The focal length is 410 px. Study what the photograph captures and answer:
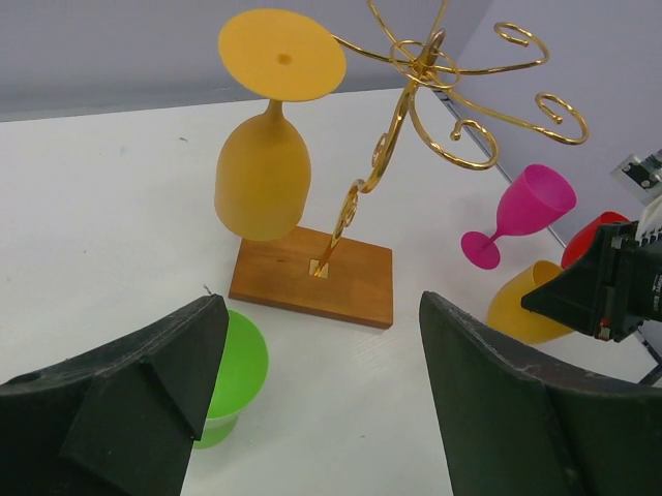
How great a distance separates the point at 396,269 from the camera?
60.3 cm

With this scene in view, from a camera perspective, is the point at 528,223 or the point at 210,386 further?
the point at 528,223

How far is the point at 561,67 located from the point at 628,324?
0.60m

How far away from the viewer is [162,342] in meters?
0.09

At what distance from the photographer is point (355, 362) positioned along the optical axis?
50.4 cm

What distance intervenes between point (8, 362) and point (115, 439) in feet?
1.41

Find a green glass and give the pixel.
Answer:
(233, 367)

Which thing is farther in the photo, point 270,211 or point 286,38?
point 270,211

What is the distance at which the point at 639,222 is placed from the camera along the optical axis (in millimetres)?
324

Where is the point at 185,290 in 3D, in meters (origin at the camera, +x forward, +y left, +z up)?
(0.485, 0.180, -0.047)

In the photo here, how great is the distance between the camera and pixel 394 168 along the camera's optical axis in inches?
28.46

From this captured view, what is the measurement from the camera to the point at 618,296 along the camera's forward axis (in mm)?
329

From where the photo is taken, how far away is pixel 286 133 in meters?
0.29

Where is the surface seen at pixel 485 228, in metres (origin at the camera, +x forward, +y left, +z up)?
(0.716, -0.266, 0.041)

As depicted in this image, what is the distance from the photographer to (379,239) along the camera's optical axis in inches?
24.56

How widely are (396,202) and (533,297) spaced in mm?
318

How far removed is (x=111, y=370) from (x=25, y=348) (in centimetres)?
43.0

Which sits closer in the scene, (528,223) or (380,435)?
(380,435)
